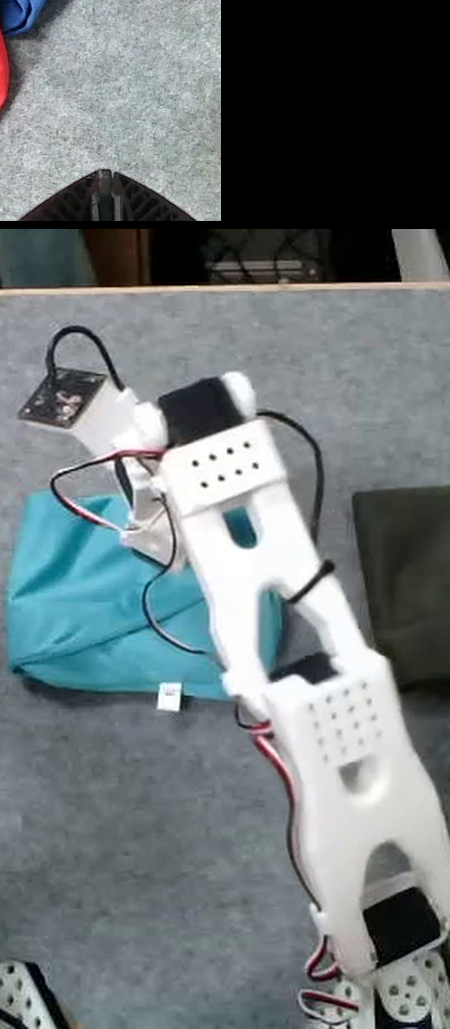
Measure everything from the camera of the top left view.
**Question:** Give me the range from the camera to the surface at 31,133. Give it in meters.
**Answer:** 0.190

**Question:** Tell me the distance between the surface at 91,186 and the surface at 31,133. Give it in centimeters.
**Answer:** 7.2

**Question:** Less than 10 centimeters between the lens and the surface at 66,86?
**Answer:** no

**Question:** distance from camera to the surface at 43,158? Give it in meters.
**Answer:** 0.192

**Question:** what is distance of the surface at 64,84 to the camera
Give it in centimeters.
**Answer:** 18.5

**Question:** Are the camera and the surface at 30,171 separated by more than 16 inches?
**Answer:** no

